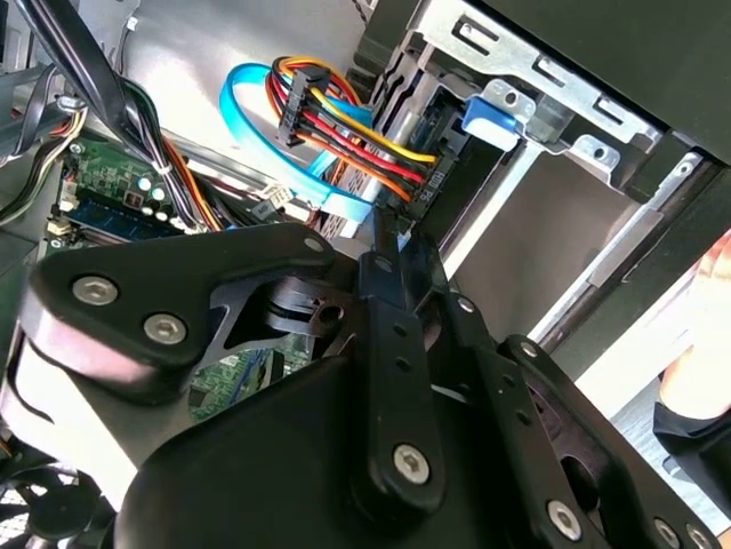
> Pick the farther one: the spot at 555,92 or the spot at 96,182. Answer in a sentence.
It's the spot at 96,182.
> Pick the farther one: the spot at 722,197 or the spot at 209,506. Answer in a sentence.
It's the spot at 722,197.
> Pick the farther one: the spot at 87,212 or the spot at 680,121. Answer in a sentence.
It's the spot at 87,212.
